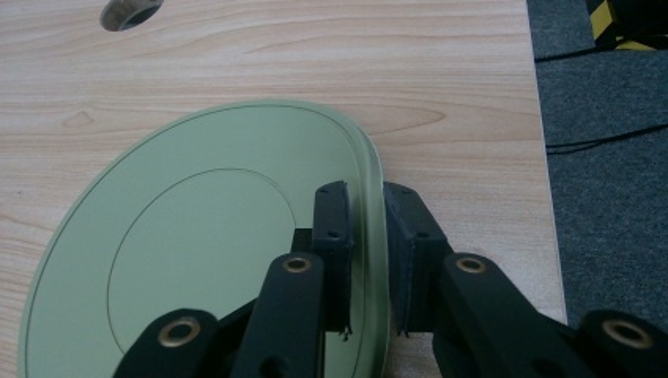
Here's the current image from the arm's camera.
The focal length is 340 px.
Input: How far away does point (607, 140) sit from the point where this was shot? Round it. Reply in plain English.
Output: Maybe 77 cm.
Input: I need the actual distance from point (635, 251) to point (330, 303), not the on-screen one. Round it. Reply in plain English.
Output: My estimate is 84 cm.
Input: Hey, which is nearer the camera, point (174, 232) or point (635, 251)? Reply in plain English.
Output: Point (174, 232) is the nearer one.
Input: Find the depth of point (199, 27). Round it. Reply in plain English.
Output: Depth: 21 cm.
Input: Please tell me the depth of point (256, 101) as seen from the camera. Round it. Reply in plain English.
Output: The camera is 17 cm from point (256, 101).
Input: Compare point (393, 40) with point (330, 303): which one is closer to the camera? Reply in plain English.
Output: Point (330, 303), by the look of it.
